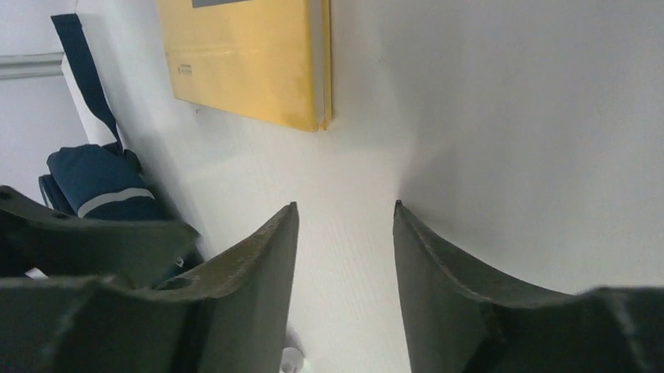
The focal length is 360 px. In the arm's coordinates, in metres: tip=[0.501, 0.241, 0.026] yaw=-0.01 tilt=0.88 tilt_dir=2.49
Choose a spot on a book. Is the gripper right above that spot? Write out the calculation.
Book: at (243, 18)
Where the gripper would land: (375, 197)
Offset right in the picture ≈ -0.074 m
Offset up in the picture ≈ 0.073 m
Picture right, in the arm's axes = (cos(yaw), sin(yaw)) = (cos(-0.01), sin(-0.01)) = (1.000, -0.010)
Picture up, in the arm's axes = (-sin(yaw), cos(yaw)) = (0.010, 1.000)
Move = offset right * picture right + offset up * picture up = -0.074 * (1.000, -0.010) + 0.073 * (0.010, 1.000) = (-0.073, 0.074) m
New position = tip + move = (0.501, 0.241) + (-0.073, 0.074) = (0.428, 0.315) m
Distance to move = sqrt((-0.073)^2 + 0.074^2) = 0.104 m
Lined up (within 0.02 m)? 0.104 >= 0.02, so no
